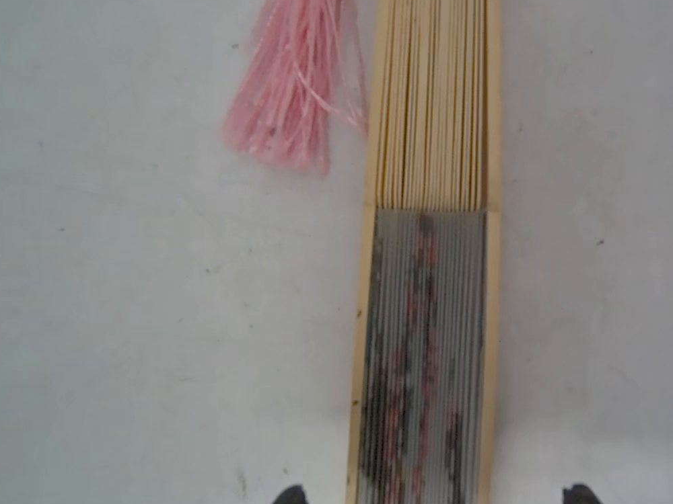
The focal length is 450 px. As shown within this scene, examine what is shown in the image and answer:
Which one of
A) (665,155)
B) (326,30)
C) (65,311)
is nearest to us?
(665,155)

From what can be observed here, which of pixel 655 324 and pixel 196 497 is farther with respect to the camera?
pixel 196 497

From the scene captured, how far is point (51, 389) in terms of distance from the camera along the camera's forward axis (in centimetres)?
14.1

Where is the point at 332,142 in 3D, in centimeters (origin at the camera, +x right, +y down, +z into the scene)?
(0.0, -2.5, 11.3)

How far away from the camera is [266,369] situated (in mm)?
122

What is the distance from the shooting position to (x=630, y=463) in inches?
3.74

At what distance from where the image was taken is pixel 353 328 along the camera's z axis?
4.48 inches

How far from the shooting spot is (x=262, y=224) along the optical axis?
4.73 inches

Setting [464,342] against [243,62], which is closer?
[464,342]

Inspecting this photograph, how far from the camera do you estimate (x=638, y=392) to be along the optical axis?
9.4 centimetres

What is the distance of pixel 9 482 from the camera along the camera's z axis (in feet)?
0.482

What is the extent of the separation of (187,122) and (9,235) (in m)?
0.057

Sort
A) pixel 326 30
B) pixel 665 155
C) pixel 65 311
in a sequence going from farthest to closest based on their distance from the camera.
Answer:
pixel 65 311 → pixel 326 30 → pixel 665 155

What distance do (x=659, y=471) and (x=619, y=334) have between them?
0.032 metres

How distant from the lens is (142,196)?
131 mm

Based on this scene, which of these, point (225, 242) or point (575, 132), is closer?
point (575, 132)

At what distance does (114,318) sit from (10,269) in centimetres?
3.1

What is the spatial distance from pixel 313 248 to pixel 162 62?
5.9 cm

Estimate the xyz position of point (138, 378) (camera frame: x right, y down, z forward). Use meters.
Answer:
(-0.049, 0.031, 0.133)

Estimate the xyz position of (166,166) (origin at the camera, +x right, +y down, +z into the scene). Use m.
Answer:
(-0.041, -0.020, 0.128)

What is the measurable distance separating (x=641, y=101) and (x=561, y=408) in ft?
0.231

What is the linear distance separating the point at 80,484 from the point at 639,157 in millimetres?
165

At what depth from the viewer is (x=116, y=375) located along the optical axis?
0.135 metres
